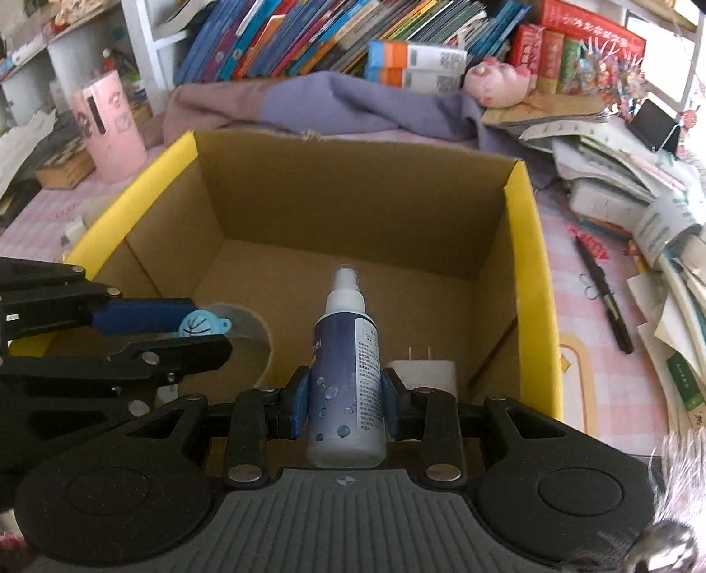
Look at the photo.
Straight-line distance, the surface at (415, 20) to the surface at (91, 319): 572mm.
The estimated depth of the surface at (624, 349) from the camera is 225mm.
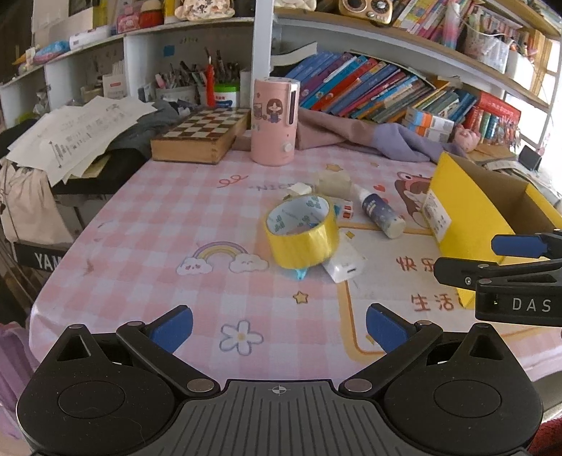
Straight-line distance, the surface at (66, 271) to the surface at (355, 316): 363mm.
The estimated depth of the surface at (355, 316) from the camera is 264mm.
